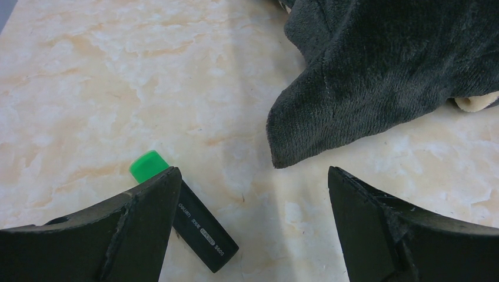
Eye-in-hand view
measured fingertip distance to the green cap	3.8 in
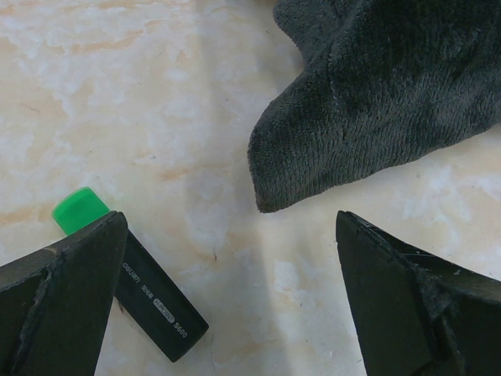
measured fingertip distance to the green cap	3.8 in
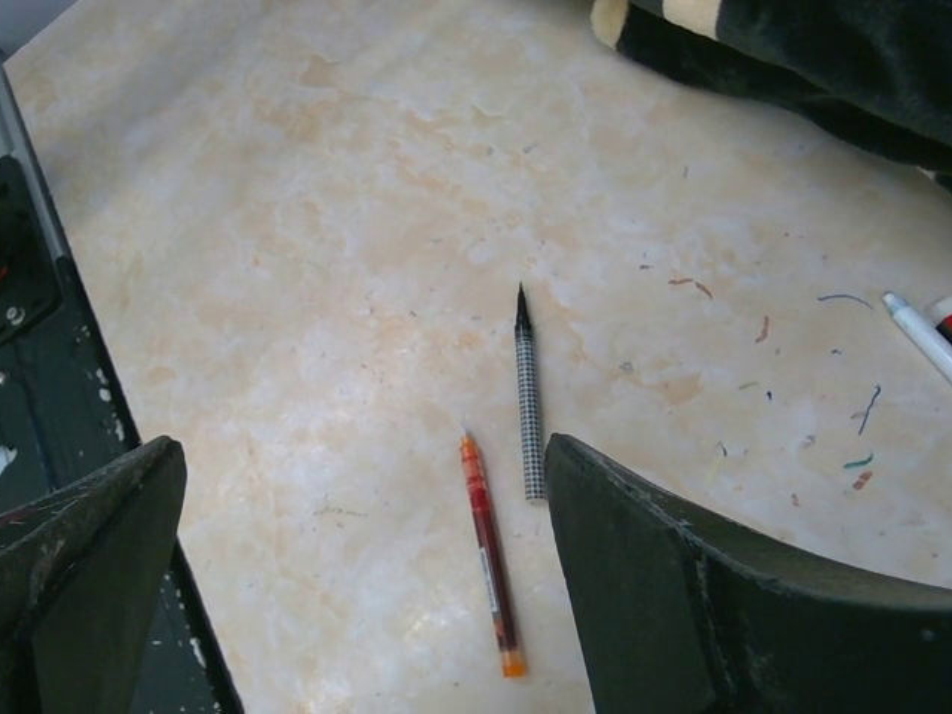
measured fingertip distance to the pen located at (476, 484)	7.5 in
